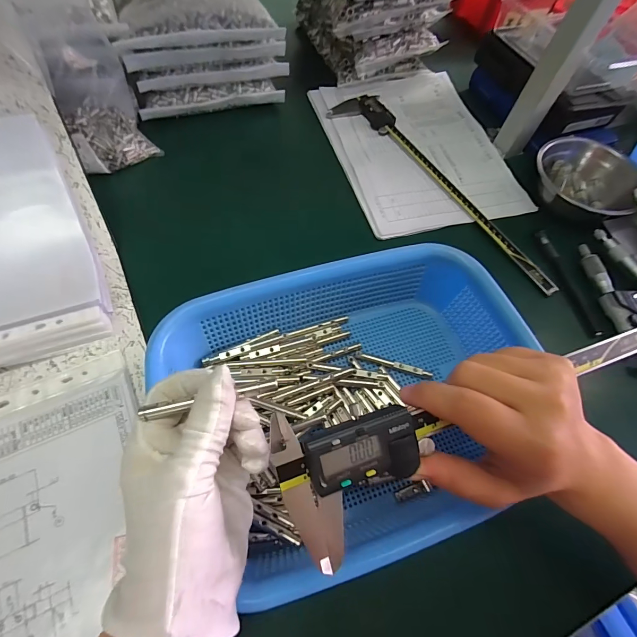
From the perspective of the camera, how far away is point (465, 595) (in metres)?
0.288

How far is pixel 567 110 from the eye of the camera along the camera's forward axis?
437mm

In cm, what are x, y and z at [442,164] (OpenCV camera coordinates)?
(16.5, -20.5, 48.0)

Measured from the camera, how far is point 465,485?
0.194 m

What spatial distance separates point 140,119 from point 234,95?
12.6cm

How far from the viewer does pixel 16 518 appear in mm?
263

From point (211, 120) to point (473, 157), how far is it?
0.367 metres

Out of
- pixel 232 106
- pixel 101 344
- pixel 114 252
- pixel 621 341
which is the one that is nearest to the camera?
pixel 621 341

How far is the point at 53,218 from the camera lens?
35.3 cm

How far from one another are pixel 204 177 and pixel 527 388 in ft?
1.609

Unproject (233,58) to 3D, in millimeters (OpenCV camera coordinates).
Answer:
(-108, -331, 459)

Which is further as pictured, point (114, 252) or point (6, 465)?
point (114, 252)

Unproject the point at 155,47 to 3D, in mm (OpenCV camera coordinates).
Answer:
(-187, -311, 413)

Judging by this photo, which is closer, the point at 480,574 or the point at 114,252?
the point at 480,574

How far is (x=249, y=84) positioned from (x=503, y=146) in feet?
1.163

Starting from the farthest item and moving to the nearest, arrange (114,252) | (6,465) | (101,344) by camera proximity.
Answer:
1. (114,252)
2. (101,344)
3. (6,465)

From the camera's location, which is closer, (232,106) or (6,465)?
(6,465)

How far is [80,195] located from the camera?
0.377m

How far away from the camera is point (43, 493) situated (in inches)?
10.77

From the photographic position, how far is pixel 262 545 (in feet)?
0.730

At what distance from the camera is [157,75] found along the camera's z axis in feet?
1.472

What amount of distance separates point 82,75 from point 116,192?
122 mm

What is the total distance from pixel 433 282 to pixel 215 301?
207mm
